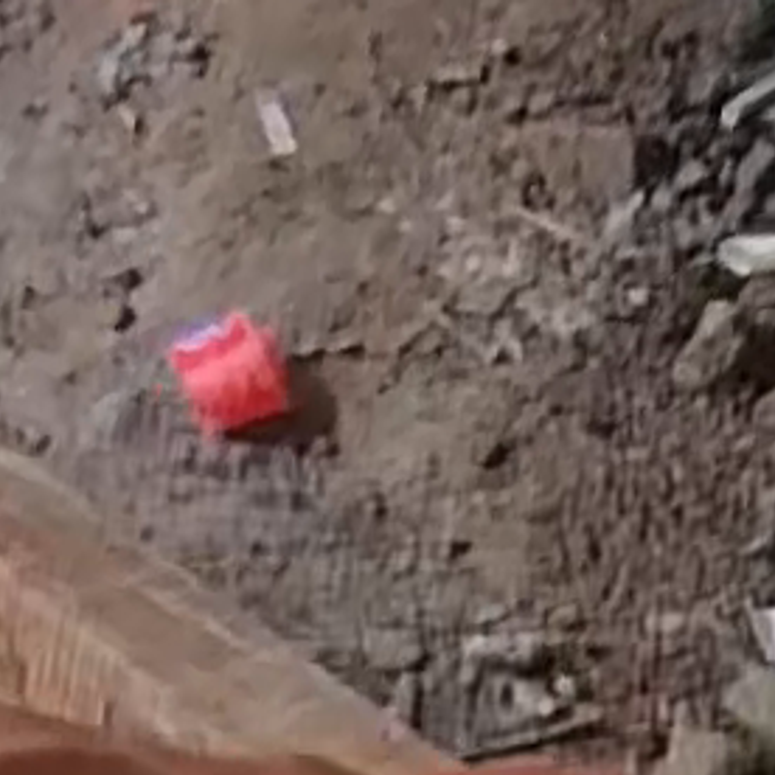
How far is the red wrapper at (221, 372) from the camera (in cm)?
74.3
